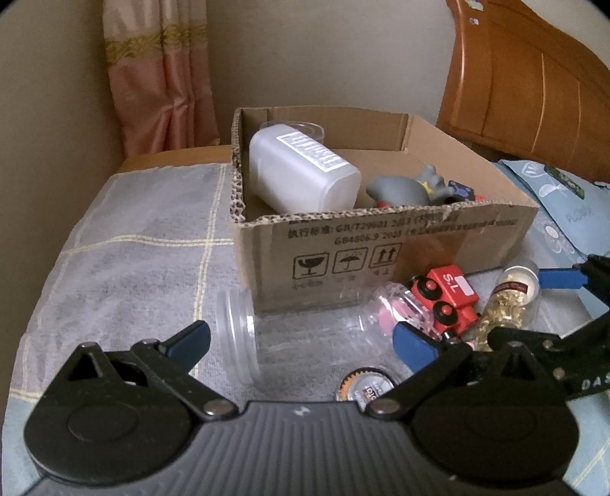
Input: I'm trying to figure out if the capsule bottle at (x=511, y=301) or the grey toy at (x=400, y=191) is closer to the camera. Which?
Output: The capsule bottle.
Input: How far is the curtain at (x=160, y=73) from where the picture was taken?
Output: 44.0 cm.
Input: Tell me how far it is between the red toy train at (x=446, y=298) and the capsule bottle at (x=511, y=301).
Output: 5.5 cm.
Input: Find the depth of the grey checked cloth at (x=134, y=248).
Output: 21.6 cm.
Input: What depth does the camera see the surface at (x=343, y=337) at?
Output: 17.8 cm.
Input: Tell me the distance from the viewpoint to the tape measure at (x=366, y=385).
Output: 14.1 cm.
